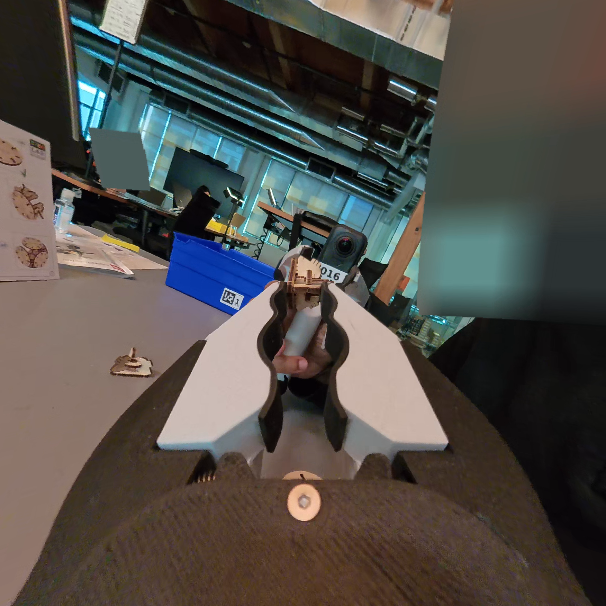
**Distance from camera: which is greater, point <156, 605> or point <255, 10>?
(1) point <156, 605>
(2) point <255, 10>**
(2)

**Tell me the distance from the viewpoint to point <86, 324>.
(1) 302 millimeters
(2) 146 millimeters
(3) 71 millimeters**
(1)

**What is the true 3D distance from point <346, 381> to point <334, 10>?
(1) 10727 millimeters
(2) 3122 millimeters
(3) 5787 millimeters**
(2)

